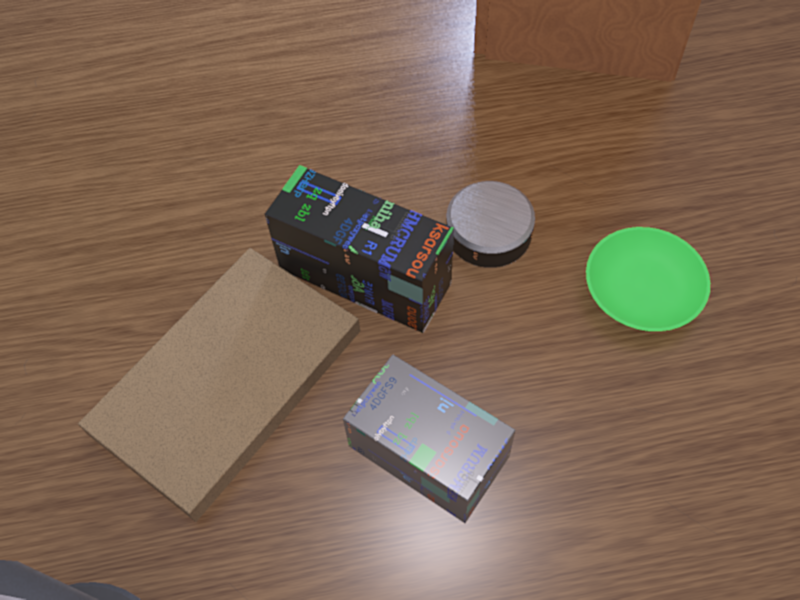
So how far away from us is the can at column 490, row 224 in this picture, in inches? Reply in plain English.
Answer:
The can at column 490, row 224 sits 32.9 inches from the camera.
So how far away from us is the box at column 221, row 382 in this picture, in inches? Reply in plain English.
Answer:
The box at column 221, row 382 sits 30.3 inches from the camera.
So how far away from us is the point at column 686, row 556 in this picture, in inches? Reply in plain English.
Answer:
The point at column 686, row 556 sits 27.9 inches from the camera.
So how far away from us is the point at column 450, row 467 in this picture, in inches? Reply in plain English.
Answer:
The point at column 450, row 467 sits 27.0 inches from the camera.
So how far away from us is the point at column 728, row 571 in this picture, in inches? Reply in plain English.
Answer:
The point at column 728, row 571 sits 27.6 inches from the camera.
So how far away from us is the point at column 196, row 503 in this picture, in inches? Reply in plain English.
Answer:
The point at column 196, row 503 sits 28.2 inches from the camera.
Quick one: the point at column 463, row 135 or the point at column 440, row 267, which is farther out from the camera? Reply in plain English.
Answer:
Comparing the point at column 440, row 267 with the point at column 463, row 135, the object at greater depth is the point at column 463, row 135.
